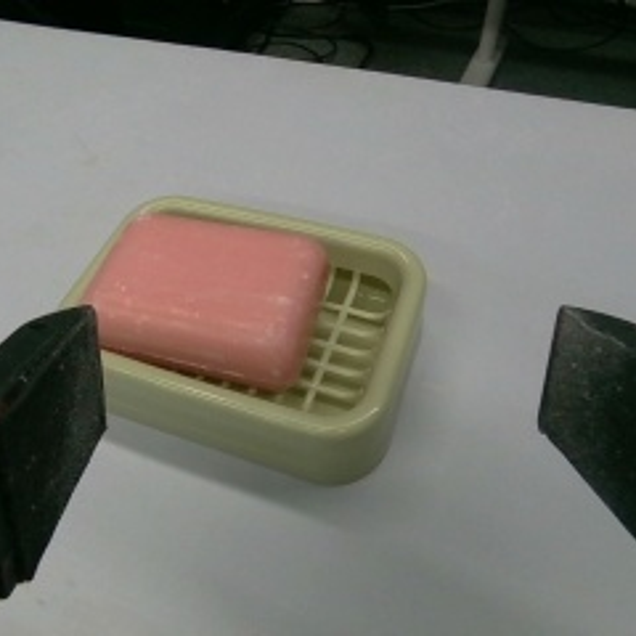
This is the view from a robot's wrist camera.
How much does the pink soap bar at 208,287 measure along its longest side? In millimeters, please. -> 77 mm.
